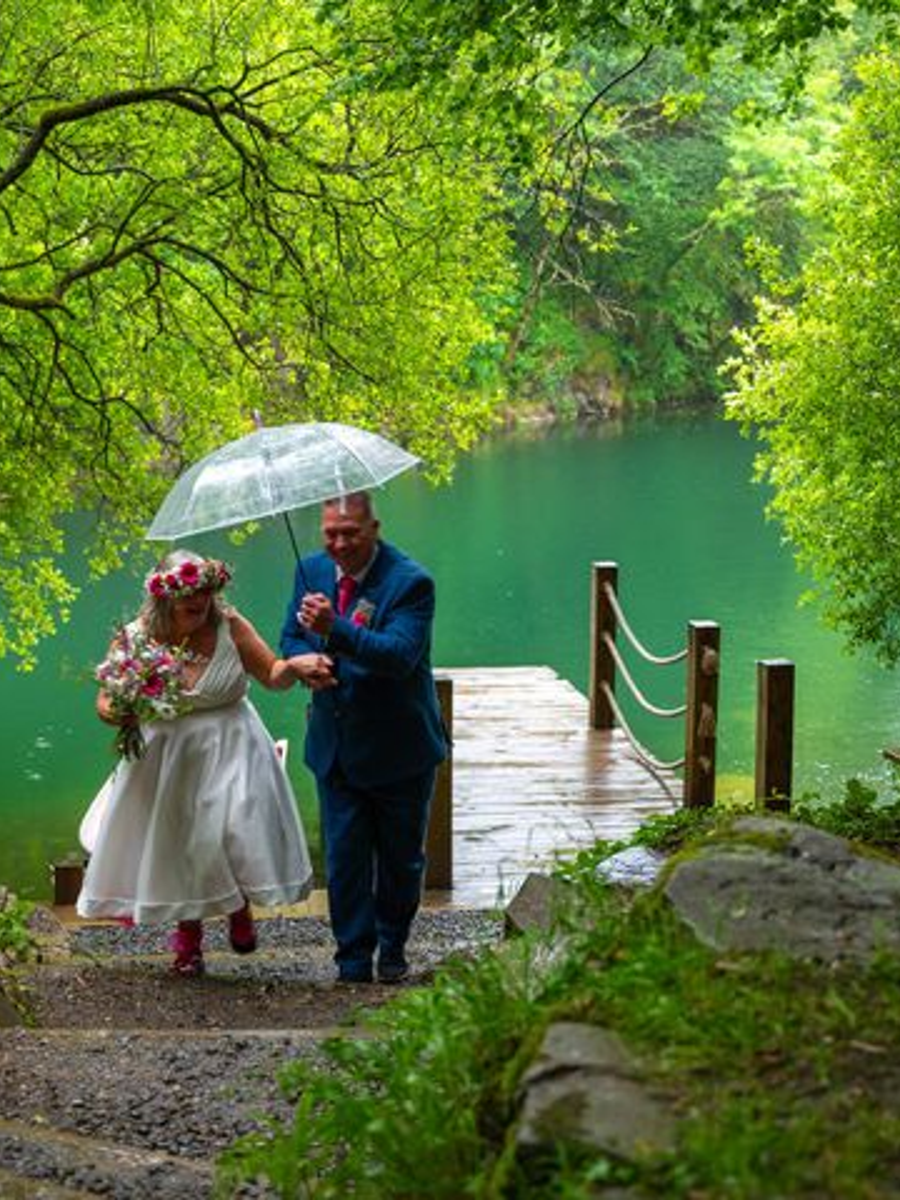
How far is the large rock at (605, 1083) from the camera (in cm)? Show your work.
Edges: (513, 1126), (676, 1126)
Real size ≈ 24.6 cm
Apparent size = 676 − 513 = 163 px
Focal length ≈ 1800 px
Distance = focal length × real size / apparent size = 1800 × 24.6 / 163 = 271.7 cm
